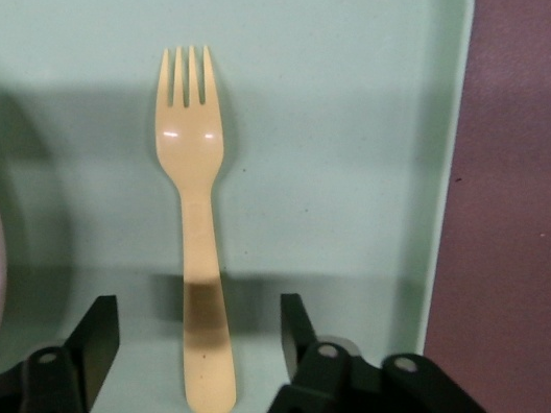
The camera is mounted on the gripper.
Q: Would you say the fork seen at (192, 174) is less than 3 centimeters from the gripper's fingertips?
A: no
